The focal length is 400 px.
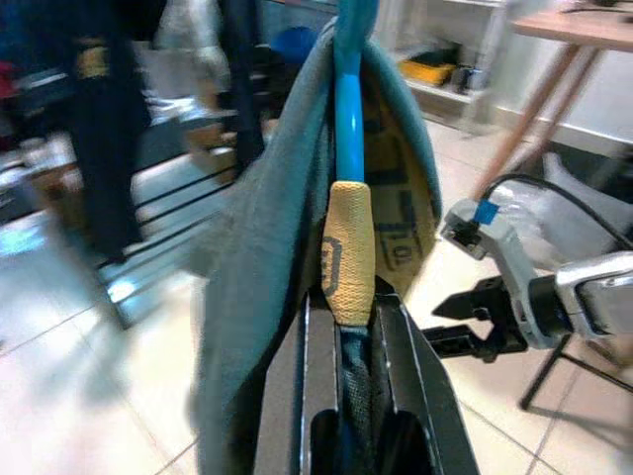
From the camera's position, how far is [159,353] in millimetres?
989

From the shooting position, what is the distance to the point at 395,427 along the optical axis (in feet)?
0.221

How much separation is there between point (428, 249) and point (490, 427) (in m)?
0.912

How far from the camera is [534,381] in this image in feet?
2.952

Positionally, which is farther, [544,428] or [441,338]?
[544,428]

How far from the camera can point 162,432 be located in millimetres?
854

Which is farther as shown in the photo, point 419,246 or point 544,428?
point 544,428

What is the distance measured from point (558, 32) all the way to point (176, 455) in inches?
48.35

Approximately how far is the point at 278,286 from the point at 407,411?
4.3cm

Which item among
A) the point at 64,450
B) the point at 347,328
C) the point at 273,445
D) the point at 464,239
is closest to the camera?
the point at 273,445

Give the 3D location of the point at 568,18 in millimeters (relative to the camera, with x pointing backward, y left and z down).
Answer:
(-974, -606, -533)

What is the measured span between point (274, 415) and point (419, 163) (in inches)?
3.61

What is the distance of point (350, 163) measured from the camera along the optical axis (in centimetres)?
10.5

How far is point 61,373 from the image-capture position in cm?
94.2

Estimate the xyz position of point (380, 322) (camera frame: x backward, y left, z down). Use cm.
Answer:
(-8.4, -1.3, 1.8)

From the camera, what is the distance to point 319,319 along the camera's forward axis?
0.083 metres

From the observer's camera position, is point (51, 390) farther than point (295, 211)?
Yes

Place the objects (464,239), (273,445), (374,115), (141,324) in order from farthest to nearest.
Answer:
(141,324) → (464,239) → (374,115) → (273,445)

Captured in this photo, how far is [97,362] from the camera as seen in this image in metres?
0.967

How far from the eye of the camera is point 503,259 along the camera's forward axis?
0.933 ft

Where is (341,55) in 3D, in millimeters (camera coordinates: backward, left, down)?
(-99, -5, -45)

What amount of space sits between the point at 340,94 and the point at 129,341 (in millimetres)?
1073

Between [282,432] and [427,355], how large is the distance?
31 mm
